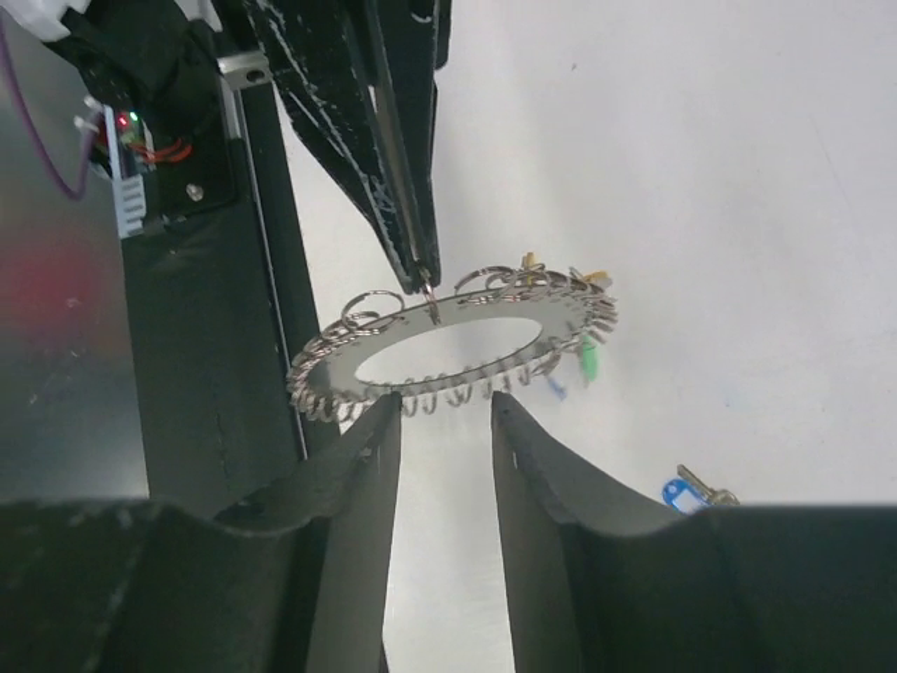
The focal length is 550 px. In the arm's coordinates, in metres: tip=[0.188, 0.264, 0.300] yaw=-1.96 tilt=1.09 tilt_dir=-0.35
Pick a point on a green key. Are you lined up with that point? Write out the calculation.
Green key: pixel (589, 365)
Going straight down, the gripper lands at: (481, 441)
Error right in the image ≈ 0.087 m
Error up in the image ≈ 0.059 m
Image right, in the arm's axes = (cos(yaw), sin(yaw)) = (cos(-1.96), sin(-1.96)) = (-0.379, -0.925)
Image up, in the arm's axes = (-sin(yaw), cos(yaw)) = (0.925, -0.379)
Move = error right × image right + error up × image up = 0.087 × (-0.379, -0.925) + 0.059 × (0.925, -0.379) = (0.022, -0.103) m
Goal = tip + move = (0.188, 0.264) + (0.022, -0.103) = (0.210, 0.161) m
Length of the move = √(0.022² + (-0.103)²) = 0.105 m
Lined up (within 0.02 m)? 0.105 ≥ 0.02, so no
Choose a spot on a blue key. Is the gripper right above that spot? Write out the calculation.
Blue key: pixel (683, 491)
Going straight down, the gripper lands at: (481, 441)
Error right in the image ≈ 0.152 m
Error up in the image ≈ -0.038 m
Image right, in the arm's axes = (cos(yaw), sin(yaw)) = (cos(-1.96), sin(-1.96)) = (-0.379, -0.925)
Image up, in the arm's axes = (-sin(yaw), cos(yaw)) = (0.925, -0.379)
Move = error right × image right + error up × image up = 0.152 × (-0.379, -0.925) + (-0.038) × (0.925, -0.379) = (-0.093, -0.126) m
Goal = tip + move = (0.188, 0.264) + (-0.093, -0.126) = (0.095, 0.138) m
Length of the move = √((-0.093)² + (-0.126)²) = 0.157 m
Lined up (within 0.02 m)? 0.157 ≥ 0.02, so no
